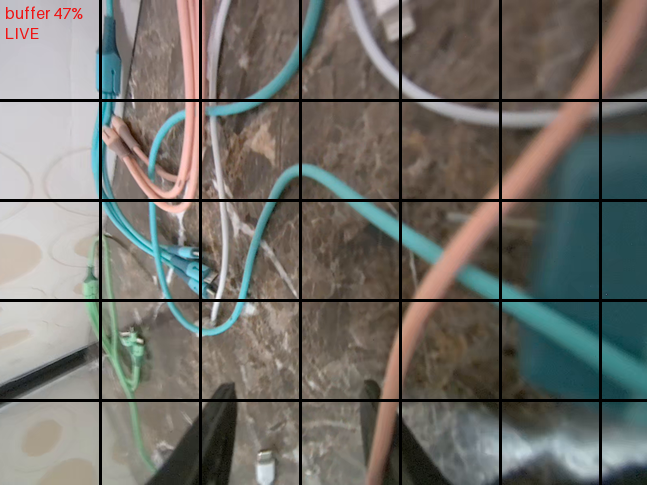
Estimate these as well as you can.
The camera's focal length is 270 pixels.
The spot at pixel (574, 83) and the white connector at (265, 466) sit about 20.6 cm from each other.
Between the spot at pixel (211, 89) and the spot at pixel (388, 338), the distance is 12.1 cm.
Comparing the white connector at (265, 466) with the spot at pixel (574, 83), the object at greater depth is the white connector at (265, 466).
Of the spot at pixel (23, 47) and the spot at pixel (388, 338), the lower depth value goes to the spot at pixel (388, 338).
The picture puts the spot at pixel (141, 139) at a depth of 16.6 cm.
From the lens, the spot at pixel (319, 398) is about 12.7 cm away.
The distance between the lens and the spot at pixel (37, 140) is 19.4 cm.
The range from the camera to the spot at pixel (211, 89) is 11.5 cm.
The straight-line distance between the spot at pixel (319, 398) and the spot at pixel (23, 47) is 25.8 cm.
